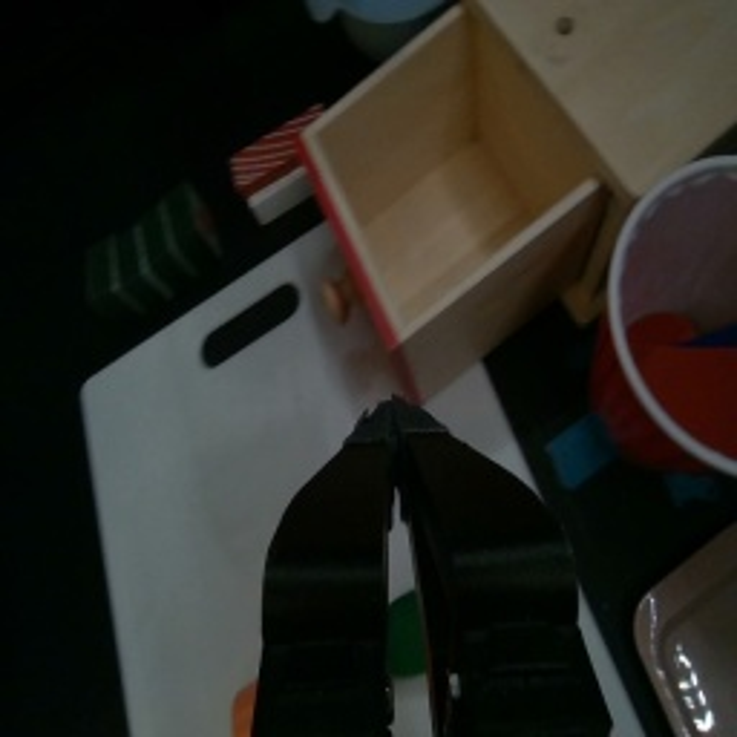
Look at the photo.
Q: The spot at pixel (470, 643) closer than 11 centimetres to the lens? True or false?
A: True.
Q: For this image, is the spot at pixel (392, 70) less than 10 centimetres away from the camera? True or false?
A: False.
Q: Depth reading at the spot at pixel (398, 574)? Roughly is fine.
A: 26 centimetres.
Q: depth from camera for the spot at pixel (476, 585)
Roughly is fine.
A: 7 centimetres.
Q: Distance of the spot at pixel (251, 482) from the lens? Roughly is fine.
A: 29 centimetres.
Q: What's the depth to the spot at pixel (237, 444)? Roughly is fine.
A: 30 centimetres.
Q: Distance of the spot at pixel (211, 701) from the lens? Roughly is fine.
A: 26 centimetres.
